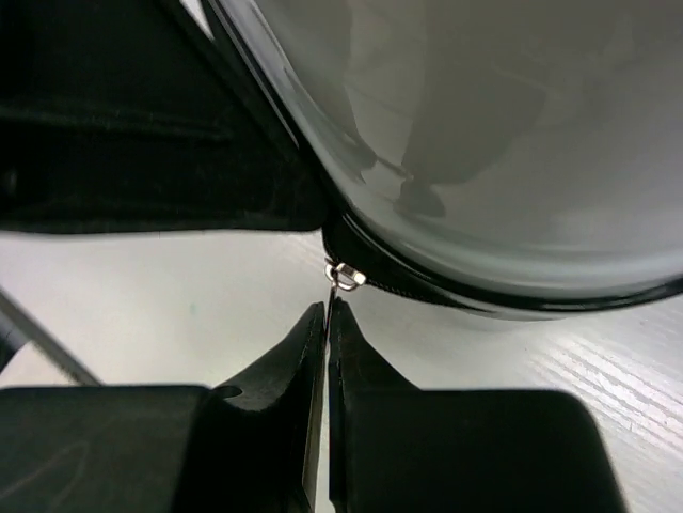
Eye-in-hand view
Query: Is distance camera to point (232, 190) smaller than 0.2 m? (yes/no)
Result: Yes.
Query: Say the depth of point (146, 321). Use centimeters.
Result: Roughly 28.5 cm.
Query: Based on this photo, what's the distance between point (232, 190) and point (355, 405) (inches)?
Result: Roughly 2.9 in.
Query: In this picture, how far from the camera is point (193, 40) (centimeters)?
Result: Roughly 8.7 cm.
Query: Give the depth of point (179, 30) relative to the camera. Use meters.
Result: Roughly 0.086 m.
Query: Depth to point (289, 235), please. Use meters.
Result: Roughly 0.273 m.
